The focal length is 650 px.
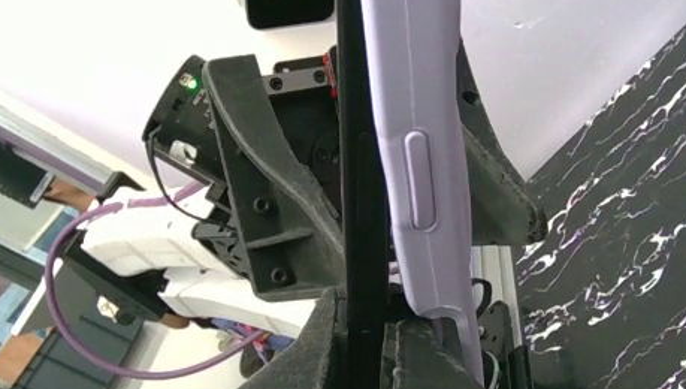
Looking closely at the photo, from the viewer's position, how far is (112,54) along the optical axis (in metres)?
0.779

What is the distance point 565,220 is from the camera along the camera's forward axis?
0.631 metres

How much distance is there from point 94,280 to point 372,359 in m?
0.522

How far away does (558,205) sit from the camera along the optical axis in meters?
0.661

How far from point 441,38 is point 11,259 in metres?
3.423

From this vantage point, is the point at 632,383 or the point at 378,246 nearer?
the point at 378,246

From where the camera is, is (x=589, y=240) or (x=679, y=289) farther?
(x=589, y=240)

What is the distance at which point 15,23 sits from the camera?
77.6 cm

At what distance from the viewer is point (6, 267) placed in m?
3.100

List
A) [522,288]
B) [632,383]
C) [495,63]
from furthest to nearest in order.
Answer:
[495,63] → [522,288] → [632,383]

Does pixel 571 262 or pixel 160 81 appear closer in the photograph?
pixel 571 262

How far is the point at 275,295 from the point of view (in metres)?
0.264

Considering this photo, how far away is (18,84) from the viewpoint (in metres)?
0.819

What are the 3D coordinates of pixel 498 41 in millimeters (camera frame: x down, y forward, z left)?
(-168, 705, -172)

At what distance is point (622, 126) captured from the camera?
63.3 cm

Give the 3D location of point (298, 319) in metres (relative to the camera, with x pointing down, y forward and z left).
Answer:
(0.105, 0.546, 0.036)

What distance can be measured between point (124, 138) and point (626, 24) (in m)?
0.606

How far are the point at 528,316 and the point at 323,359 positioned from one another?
53.5 centimetres

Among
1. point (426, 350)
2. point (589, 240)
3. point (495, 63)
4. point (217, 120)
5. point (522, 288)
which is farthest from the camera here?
point (495, 63)

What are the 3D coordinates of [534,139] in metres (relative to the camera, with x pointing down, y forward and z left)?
(-0.065, 0.757, -0.229)

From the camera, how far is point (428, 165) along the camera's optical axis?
4.09 inches

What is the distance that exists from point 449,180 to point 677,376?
1.230 feet

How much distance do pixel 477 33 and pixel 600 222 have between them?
25.5cm
